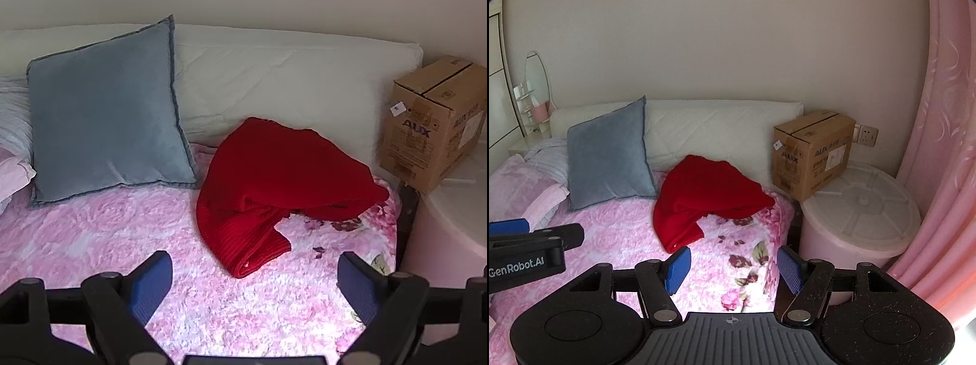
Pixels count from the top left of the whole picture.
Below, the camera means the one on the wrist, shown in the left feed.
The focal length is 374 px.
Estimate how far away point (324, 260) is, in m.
0.660
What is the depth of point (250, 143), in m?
0.777
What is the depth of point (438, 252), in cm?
74.4
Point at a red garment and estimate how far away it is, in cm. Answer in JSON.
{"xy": [277, 180], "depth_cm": 71.3}
